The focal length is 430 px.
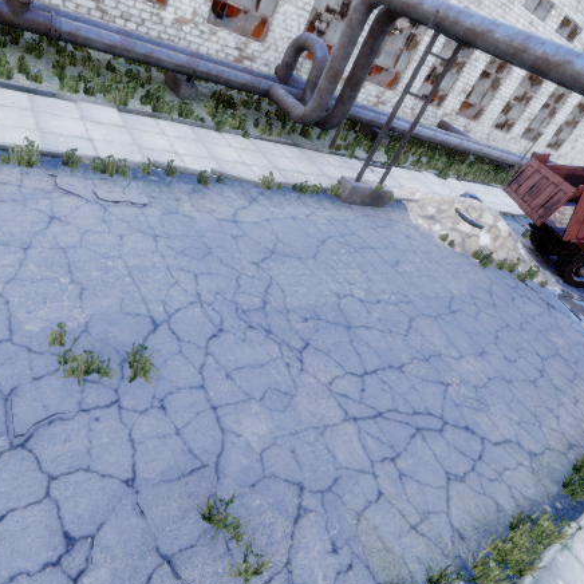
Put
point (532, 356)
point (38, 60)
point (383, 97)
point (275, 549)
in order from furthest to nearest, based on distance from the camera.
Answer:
point (383, 97), point (38, 60), point (532, 356), point (275, 549)

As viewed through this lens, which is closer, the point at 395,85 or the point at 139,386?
the point at 139,386

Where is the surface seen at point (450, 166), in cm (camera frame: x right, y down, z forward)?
(801, -642, 2144)

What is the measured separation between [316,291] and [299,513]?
13.6 ft

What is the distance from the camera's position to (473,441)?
675cm

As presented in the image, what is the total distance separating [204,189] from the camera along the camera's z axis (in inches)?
370

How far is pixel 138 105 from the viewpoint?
459 inches

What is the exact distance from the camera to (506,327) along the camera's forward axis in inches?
404

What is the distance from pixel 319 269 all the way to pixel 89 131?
6.02m

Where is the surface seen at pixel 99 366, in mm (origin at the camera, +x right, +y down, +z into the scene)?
(-2238, 842, 5012)

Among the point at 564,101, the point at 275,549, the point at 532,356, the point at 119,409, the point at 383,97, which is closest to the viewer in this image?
the point at 275,549

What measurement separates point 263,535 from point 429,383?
4044 mm

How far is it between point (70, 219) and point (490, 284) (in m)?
10.5

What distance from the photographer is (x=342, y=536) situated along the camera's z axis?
4.75m

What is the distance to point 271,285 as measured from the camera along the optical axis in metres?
7.64

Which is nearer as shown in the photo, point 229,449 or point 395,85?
point 229,449

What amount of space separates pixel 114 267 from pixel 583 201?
1303cm

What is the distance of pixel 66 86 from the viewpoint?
33.9 ft

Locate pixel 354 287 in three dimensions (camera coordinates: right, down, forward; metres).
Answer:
(1.26, -0.13, 8.80)

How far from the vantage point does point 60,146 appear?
831cm

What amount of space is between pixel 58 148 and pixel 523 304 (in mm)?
11854

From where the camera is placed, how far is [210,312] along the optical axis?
6.48m

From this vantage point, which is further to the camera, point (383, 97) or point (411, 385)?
point (383, 97)
